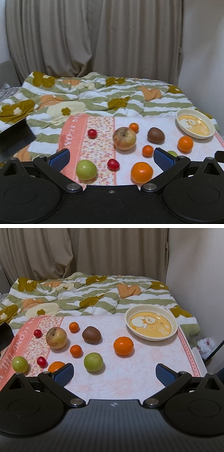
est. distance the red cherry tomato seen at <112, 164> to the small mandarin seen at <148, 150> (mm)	113
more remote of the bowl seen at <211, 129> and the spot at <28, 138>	spot at <28, 138>
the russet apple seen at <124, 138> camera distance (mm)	368
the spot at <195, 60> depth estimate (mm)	1074
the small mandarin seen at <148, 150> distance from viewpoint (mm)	364
